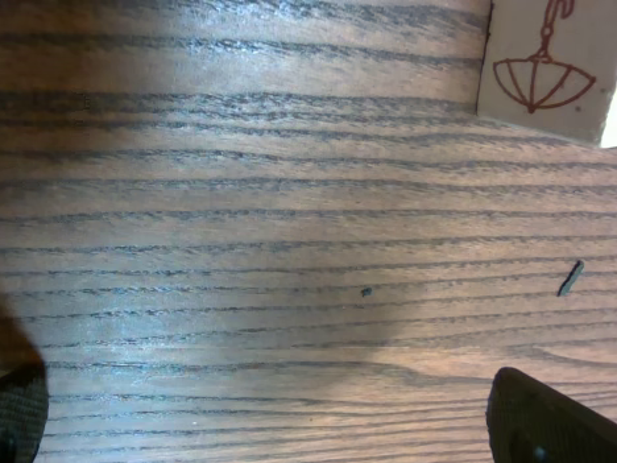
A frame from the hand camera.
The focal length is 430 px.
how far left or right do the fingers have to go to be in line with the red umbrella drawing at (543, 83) 5.5 cm to the right.
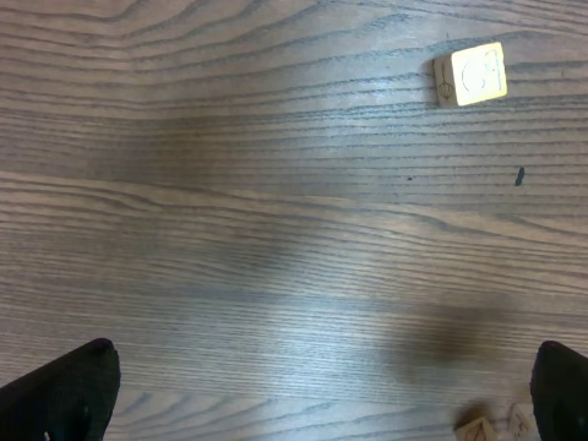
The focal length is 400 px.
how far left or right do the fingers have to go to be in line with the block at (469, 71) 8.5 cm to the right.
